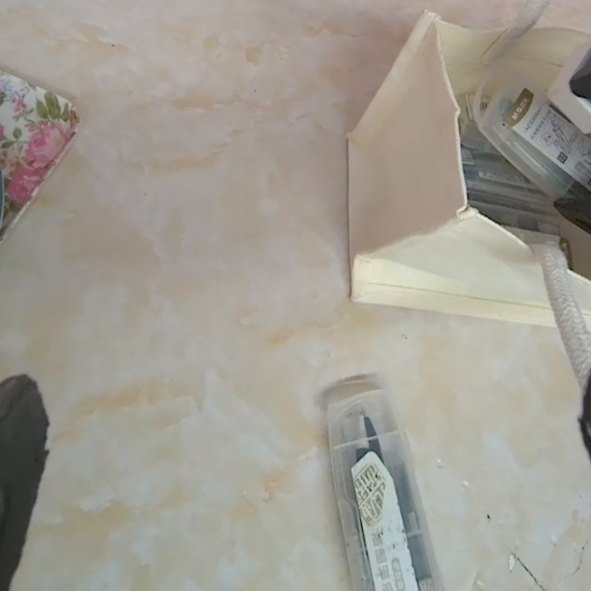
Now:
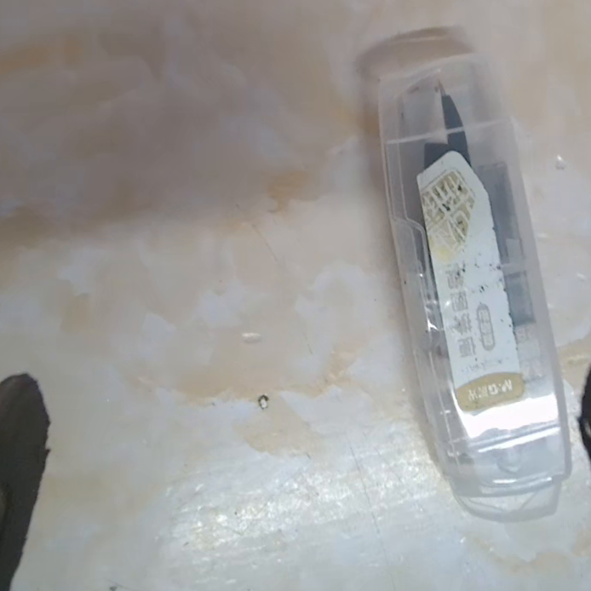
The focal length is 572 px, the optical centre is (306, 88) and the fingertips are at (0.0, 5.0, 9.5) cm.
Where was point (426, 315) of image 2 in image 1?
[361, 568]
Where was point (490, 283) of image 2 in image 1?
[398, 542]
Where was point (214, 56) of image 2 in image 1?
[233, 396]
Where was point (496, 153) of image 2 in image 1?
[399, 456]
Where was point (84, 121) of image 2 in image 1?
[156, 439]
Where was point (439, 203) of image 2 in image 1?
[365, 486]
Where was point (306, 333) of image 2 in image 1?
out of view
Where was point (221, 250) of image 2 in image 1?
[233, 530]
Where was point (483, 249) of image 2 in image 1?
[392, 518]
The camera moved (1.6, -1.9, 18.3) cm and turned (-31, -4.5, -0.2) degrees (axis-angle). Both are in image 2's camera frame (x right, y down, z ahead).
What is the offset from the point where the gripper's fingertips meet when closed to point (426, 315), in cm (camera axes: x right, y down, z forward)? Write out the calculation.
In image 1: (361, 568)
Lens distortion: small, but non-square pixels can throw off triangulation
Estimated depth ≈ 17.5 cm
Right of the camera ≈ 3.7 cm
Down from the camera ≈ 6.5 cm
From the fingertips = (right, down, depth) - fingertips = (3.7, 6.5, 17.5) - (0.0, 5.0, 9.5) = (3.7, 1.5, 8.0) cm
Between the fingers? no
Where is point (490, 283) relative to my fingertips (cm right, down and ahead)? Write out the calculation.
In image 1: (398, 542)
Lens distortion: small, but non-square pixels can throw off triangulation
Estimated depth ≈ 17.7 cm
Right of the camera ≈ 5.7 cm
Down from the camera ≈ 5.6 cm
From the fingertips = (right, down, depth) - fingertips = (5.7, 5.6, 17.7) - (0.0, 5.0, 9.5) = (5.7, 0.6, 8.2) cm
Between the fingers? no
